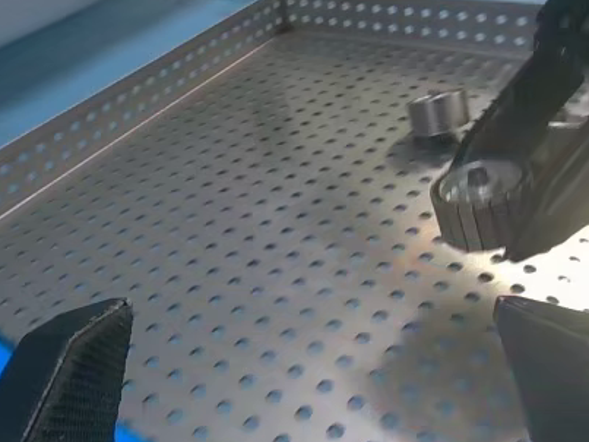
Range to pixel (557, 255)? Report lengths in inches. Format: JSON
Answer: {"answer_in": 11}
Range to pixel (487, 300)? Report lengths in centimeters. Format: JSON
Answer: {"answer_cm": 26}
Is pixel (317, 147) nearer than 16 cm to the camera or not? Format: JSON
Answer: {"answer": false}
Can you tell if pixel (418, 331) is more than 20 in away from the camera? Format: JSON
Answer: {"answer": false}
